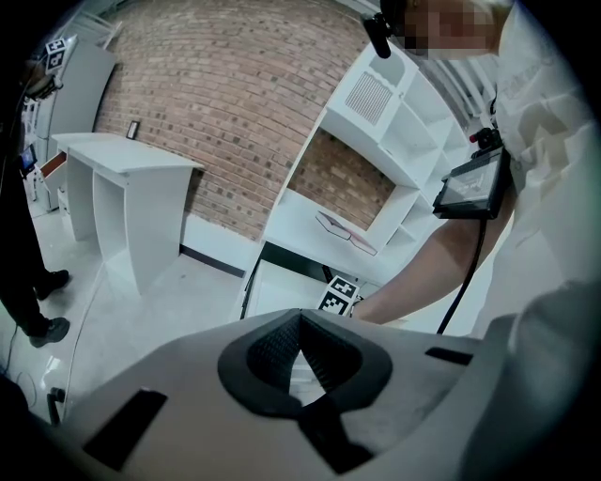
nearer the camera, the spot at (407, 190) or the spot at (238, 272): The spot at (407, 190)
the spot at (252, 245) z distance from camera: 109.3 cm
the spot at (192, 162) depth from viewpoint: 72.0 cm
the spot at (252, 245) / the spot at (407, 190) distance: 119.8 cm
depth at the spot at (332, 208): 102.6 cm
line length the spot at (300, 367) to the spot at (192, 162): 112.7 cm
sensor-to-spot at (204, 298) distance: 83.6 cm
